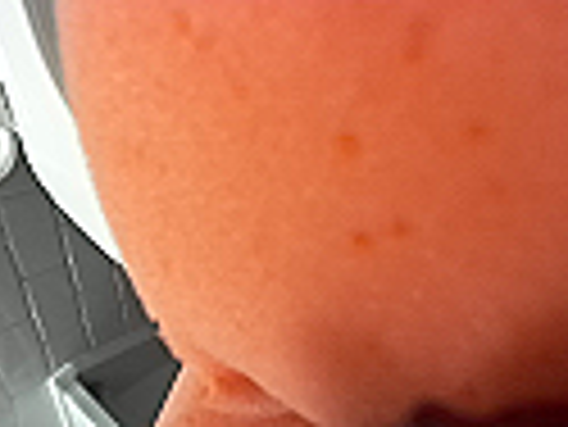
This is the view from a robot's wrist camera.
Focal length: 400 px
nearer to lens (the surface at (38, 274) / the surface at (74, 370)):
The surface at (38, 274)
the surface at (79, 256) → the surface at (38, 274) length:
74 millimeters
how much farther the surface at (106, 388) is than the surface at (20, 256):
212 millimeters
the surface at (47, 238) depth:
733 millimeters
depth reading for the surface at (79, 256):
791 millimeters
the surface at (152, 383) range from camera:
1002 millimeters
